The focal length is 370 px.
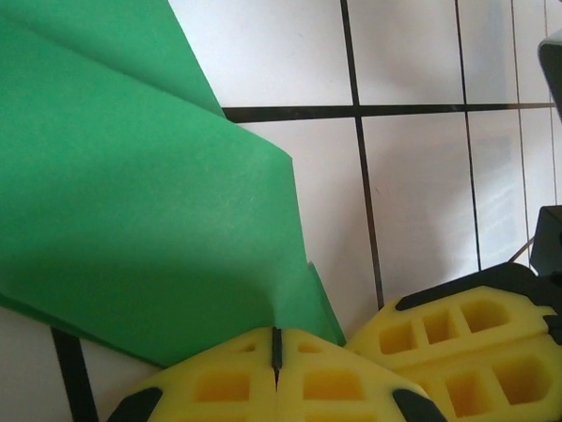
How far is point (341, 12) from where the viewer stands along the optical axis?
12.3 cm

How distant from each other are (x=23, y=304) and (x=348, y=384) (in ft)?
0.20

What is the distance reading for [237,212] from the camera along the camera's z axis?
8.9 cm

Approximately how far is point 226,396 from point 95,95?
2.49 inches

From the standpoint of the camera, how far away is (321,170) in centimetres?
11.5

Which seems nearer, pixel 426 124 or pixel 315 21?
pixel 315 21

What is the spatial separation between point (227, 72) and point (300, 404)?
0.244ft

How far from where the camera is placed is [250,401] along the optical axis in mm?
61

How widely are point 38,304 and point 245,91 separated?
0.07 metres

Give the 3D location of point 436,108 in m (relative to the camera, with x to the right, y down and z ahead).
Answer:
(0.072, -0.047, 0.173)

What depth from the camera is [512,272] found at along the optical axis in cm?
10.7

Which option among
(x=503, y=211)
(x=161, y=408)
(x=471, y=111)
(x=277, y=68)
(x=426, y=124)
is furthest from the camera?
(x=503, y=211)

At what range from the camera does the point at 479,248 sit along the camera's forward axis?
20.9cm

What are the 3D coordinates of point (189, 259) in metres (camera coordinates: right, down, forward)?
(-0.020, 0.011, 0.080)

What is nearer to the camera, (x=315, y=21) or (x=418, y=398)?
(x=418, y=398)

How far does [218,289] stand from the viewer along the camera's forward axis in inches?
3.36

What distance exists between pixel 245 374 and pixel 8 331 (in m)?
0.04

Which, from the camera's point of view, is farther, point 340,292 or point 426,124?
point 426,124

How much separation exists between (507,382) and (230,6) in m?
0.11

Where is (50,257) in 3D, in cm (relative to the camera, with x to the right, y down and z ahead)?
(-3.9, 0.8, 6.1)

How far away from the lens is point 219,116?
0.09 m

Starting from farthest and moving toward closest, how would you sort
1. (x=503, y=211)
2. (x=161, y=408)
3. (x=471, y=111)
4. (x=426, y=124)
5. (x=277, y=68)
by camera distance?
1. (x=503, y=211)
2. (x=471, y=111)
3. (x=426, y=124)
4. (x=277, y=68)
5. (x=161, y=408)

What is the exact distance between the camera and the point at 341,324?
0.12 meters
